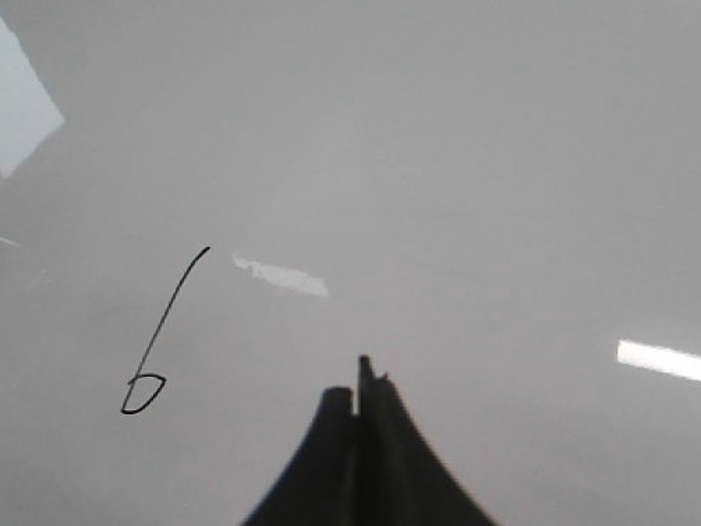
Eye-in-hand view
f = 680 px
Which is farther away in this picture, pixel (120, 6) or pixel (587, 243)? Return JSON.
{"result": "pixel (120, 6)"}

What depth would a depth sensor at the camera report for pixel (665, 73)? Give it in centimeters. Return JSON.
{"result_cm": 37.8}

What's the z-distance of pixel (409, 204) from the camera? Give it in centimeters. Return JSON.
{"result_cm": 42.9}

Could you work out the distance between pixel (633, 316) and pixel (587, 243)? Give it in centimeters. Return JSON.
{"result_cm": 4.5}

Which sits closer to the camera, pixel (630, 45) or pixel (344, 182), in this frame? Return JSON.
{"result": "pixel (630, 45)"}

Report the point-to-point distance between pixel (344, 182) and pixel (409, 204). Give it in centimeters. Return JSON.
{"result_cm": 4.9}

